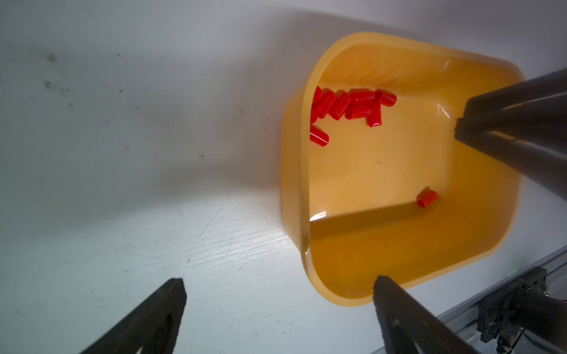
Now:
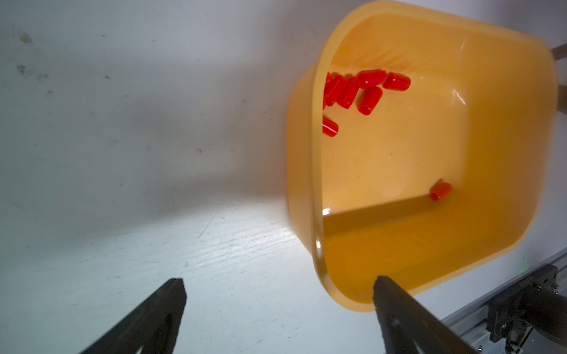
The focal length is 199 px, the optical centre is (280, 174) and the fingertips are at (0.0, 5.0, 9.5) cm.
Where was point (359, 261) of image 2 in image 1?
[348, 262]
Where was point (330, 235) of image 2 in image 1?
[320, 237]
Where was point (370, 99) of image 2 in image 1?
[359, 113]
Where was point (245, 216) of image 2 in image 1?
[243, 217]
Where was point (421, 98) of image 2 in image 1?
[407, 113]
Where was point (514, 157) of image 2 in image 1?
[493, 167]
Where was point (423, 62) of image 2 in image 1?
[408, 80]
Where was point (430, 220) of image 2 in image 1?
[417, 225]
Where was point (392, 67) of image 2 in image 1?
[379, 84]
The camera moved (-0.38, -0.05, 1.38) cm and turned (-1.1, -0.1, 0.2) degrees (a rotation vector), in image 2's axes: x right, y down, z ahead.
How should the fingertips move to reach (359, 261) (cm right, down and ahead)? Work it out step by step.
Match in image 1: (348, 262)
Lens distortion: small
Corrected for the turn = (348, 262) rotated by (1.1, 0.1, -0.2) degrees = (348, 257)
Parallax in x = 348 - 359 = -11 px
Pixels from centre = 348 - 280 = 68 px
Depth = (focal length · move right - pixels from centre · move ahead) / parallax = (199 · (-0.38) - 68 · 1.38) / (-11) = (-75.62 - 93.84) / (-11) = -169.46 / (-11) = 15.4 cm
Right of the camera ≈ 6.1 cm
Down from the camera ≈ 6.3 cm
From the fingertips = (right, down, depth) - fingertips = (6.1, 6.3, 15.4) - (0.0, 5.0, 9.5) = (6.1, 1.3, 5.9) cm
Between the fingers? no
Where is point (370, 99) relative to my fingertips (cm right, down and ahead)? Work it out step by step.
Match in image 1: (359, 113)
Lens distortion: small, but non-square pixels can throw off triangulation
Depth ≈ 16.9 cm
Right of the camera ≈ 7.6 cm
Down from the camera ≈ -6.0 cm
From the fingertips = (right, down, depth) - fingertips = (7.6, -6.0, 16.9) - (0.0, 5.0, 9.5) = (7.6, -11.0, 7.4) cm
Between the fingers? no
